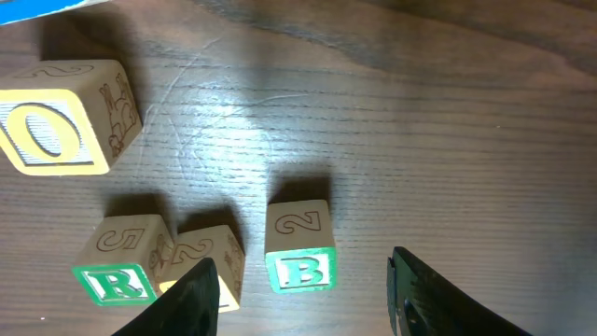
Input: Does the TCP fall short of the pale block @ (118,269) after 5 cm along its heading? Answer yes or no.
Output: No.
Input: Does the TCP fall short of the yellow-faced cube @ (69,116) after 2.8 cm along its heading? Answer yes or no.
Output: No.
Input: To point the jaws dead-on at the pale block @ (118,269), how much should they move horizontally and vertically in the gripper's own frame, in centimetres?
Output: 7.5 cm to the left and 2.2 cm down.
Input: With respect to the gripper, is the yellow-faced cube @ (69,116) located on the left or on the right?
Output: Left.
